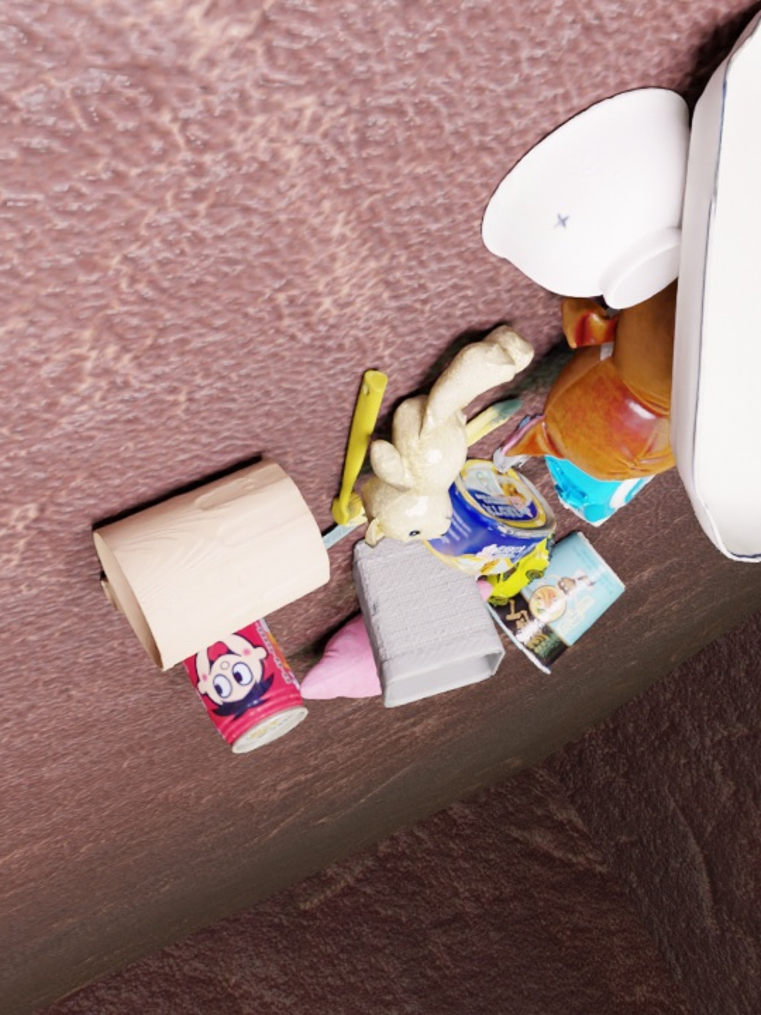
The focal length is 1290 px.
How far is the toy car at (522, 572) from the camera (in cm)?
121.3
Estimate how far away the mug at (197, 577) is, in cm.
73.1
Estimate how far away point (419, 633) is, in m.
0.936
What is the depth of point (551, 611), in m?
1.261
